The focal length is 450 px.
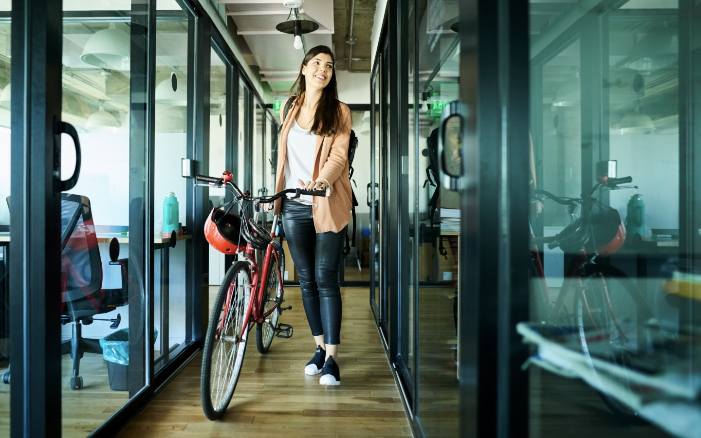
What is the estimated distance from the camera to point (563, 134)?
69 cm

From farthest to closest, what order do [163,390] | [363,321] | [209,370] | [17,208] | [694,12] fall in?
[363,321], [163,390], [209,370], [17,208], [694,12]

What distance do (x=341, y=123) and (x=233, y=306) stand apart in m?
0.97

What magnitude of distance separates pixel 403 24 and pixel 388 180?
0.83 m

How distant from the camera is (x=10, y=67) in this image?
1.13 m

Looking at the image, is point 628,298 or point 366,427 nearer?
point 628,298

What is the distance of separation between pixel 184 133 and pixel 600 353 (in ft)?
7.55

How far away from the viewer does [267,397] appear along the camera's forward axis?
1.92 metres

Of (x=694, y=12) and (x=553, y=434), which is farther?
(x=553, y=434)

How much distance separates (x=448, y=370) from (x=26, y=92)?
131 centimetres

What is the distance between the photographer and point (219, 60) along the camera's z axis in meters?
3.43

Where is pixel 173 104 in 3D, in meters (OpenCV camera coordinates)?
(-0.91, -0.59, 2.29)

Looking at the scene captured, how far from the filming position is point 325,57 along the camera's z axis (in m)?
2.12

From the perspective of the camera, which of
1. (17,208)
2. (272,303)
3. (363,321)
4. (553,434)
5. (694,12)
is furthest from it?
(363,321)

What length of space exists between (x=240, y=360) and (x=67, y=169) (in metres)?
1.00

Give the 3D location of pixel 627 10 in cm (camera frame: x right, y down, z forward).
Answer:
(40, -30, 64)

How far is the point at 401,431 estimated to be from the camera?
1.63m

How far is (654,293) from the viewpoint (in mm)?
609

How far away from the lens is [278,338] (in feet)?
9.50

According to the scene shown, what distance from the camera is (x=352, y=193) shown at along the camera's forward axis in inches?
90.6

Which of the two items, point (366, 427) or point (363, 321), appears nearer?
point (366, 427)

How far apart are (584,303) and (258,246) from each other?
1.47m

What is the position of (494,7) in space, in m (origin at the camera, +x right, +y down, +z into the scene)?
(0.24, -0.35, 0.74)
